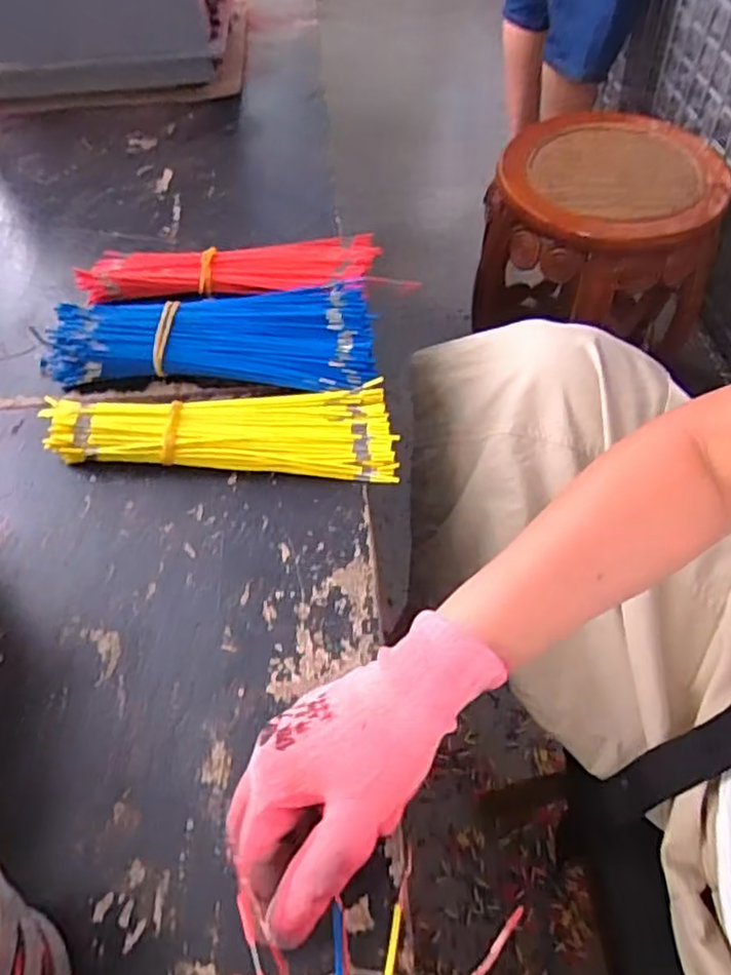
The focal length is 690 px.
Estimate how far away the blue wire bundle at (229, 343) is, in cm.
53.3
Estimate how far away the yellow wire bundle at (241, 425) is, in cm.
49.1
